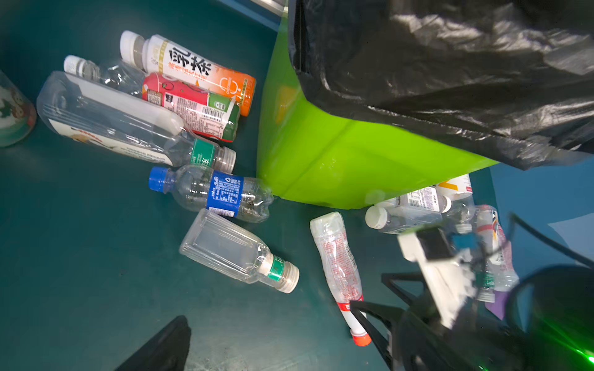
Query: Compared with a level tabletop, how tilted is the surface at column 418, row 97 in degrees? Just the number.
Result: 88
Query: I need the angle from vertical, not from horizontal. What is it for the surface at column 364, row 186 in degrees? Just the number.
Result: 1
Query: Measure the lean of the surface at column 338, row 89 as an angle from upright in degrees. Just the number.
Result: 3
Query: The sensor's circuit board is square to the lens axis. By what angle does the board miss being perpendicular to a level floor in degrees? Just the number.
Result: 59
